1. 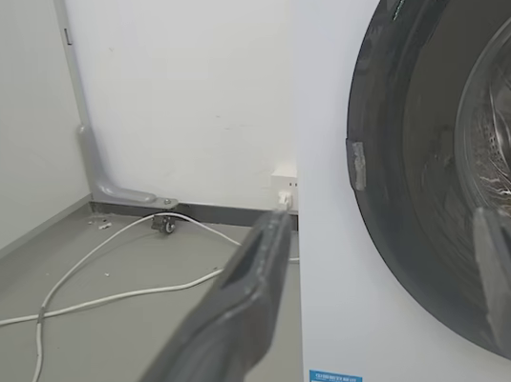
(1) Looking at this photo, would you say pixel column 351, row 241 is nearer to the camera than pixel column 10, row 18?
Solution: yes
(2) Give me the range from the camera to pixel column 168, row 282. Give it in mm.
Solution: 1135 millimetres
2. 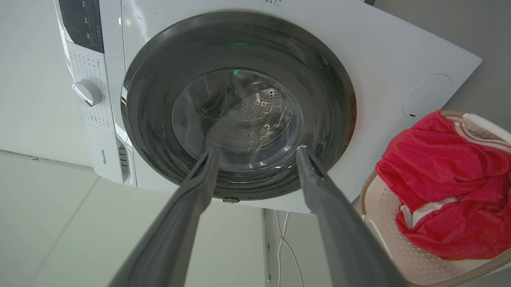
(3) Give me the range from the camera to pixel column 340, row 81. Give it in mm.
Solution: 352 millimetres
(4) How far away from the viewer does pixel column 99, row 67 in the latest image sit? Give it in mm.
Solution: 387 millimetres
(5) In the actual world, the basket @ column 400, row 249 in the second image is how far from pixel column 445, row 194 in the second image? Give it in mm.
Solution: 151 millimetres
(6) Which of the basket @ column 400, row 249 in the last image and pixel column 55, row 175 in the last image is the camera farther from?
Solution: pixel column 55, row 175 in the last image
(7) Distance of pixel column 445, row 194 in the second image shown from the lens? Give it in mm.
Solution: 390 millimetres
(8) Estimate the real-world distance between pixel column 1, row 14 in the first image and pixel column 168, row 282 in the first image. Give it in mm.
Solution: 638 millimetres
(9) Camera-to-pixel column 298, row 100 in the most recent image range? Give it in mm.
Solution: 407 millimetres
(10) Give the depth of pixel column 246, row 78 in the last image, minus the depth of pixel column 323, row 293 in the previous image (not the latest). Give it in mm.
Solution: -124 millimetres
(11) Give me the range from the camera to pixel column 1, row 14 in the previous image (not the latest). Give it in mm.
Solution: 1089 millimetres
